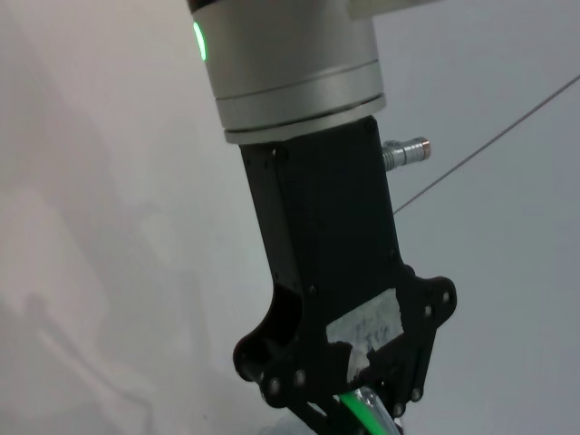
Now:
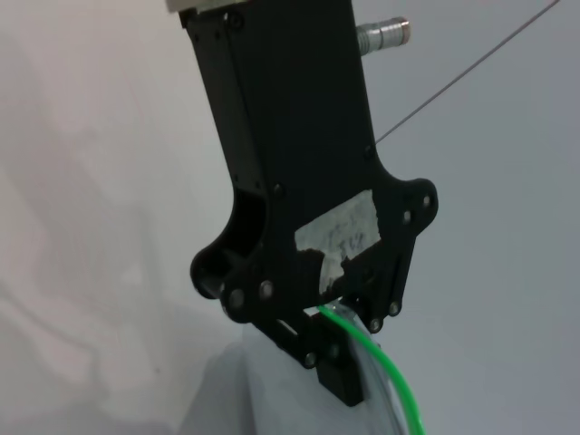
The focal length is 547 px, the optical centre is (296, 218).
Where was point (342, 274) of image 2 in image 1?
[367, 364]
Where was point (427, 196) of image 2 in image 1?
[446, 292]
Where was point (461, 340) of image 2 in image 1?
[495, 406]
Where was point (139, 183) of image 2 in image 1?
[190, 253]
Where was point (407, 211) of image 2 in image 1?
[428, 306]
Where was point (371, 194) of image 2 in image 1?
[394, 292]
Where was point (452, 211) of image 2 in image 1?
[486, 276]
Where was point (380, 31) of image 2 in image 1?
[403, 150]
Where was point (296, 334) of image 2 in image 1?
[326, 416]
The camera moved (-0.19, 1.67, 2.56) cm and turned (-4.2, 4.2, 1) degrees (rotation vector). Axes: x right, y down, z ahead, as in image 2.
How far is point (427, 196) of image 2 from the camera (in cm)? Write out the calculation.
In image 1: (446, 292)
Lens distortion: small
Without the rotation = (446, 292) rotated by (4.2, -4.2, -1) degrees = (404, 248)
Parallax in y = 248 - 196 = 52 px
Pixels from centre = 248 - 218 = 30 px
Depth = (focal length * move down - pixels from centre * move ahead) / parallax = (547 * 1.67 - 30 * 2.56) / 52 = (913.49 - 76.8) / 52 = 836.69 / 52 = 16.1 cm
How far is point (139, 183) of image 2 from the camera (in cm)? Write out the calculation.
In image 1: (190, 253)
Lens distortion: small
Without the rotation = (190, 253) rotated by (4.2, -4.2, -1) degrees = (148, 215)
Parallax in y = 215 - 183 = 32 px
Pixels from centre = 215 - 218 = -3 px
Depth = (focal length * move down - pixels from centre * move ahead) / parallax = (547 * 1.67 - (-3) * 2.56) / 32 = (913.49 - (-7.68)) / 32 = 921.17 / 32 = 28.8 cm
